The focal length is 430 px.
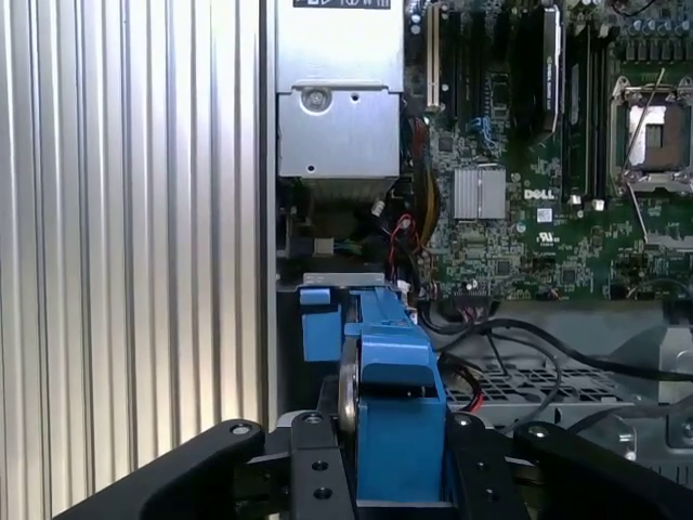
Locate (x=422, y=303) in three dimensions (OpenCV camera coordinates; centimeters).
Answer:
(6.6, 3.4, 37.8)

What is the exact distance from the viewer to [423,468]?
0.378 ft

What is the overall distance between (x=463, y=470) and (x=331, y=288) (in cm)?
15.1

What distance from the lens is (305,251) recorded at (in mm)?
250

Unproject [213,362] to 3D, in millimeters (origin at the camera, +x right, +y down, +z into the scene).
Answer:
(-124, 90, 397)

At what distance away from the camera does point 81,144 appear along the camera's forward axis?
0.382 m

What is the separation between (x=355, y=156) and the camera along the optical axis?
0.222 meters

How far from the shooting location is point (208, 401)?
15.71 inches

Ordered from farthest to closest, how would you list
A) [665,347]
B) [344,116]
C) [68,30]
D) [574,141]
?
[68,30], [574,141], [665,347], [344,116]

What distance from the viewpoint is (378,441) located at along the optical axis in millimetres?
117

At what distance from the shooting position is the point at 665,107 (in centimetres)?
36.7

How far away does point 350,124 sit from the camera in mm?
221

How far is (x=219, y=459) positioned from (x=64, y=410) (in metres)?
0.391

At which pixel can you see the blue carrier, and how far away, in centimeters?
(395,402), 11.8 centimeters

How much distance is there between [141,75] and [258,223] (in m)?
0.168

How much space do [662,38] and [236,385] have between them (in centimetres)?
48.5

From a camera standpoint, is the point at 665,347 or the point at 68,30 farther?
the point at 68,30

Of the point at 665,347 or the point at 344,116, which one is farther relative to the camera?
the point at 665,347
